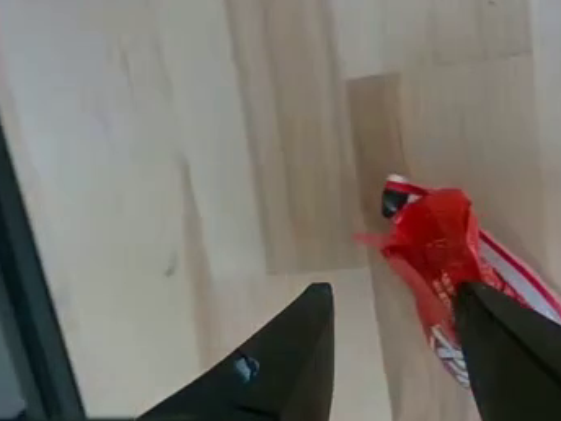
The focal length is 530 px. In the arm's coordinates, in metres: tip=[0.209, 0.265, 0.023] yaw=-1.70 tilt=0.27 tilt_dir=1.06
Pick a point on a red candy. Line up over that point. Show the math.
Red candy: pixel (454, 271)
Spot straight below the gripper: (423, 281)
Offset right in the picture: about 0.008 m
Offset up in the picture: about 0.003 m
Picture right, in the arm's axes = (cos(yaw), sin(yaw)) = (cos(-1.70), sin(-1.70)) = (-0.129, -0.992)
Picture up, in the arm's axes = (-sin(yaw), cos(yaw)) = (0.992, -0.129)
Move = offset right * picture right + offset up * picture up = 0.008 * (-0.129, -0.992) + 0.003 * (0.992, -0.129) = (0.002, -0.008) m
Goal = tip + move = (0.209, 0.265) + (0.002, -0.008) = (0.211, 0.257) m
Distance to move = sqrt(0.002^2 + (-0.008)^2) = 0.008 m
Already lined up (within 0.02 m)? 0.008 < 0.02, so yes
